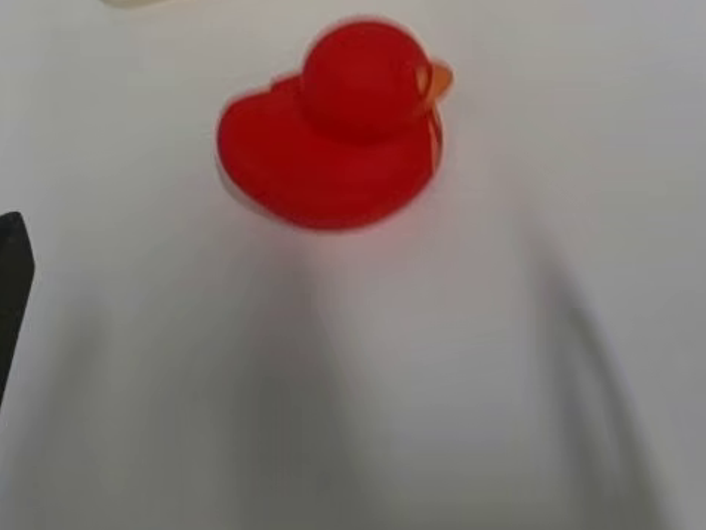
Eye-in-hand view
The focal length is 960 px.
- Tell me the width of the duck at (341, 128) in the real world. (in millimetres) No need to be exact. Write numbers in words.
- Fifty-three millimetres
- i need the depth for the duck at (341, 128)
(in millimetres) No need to be exact. Write numbers in words.
- Two hundred ten millimetres
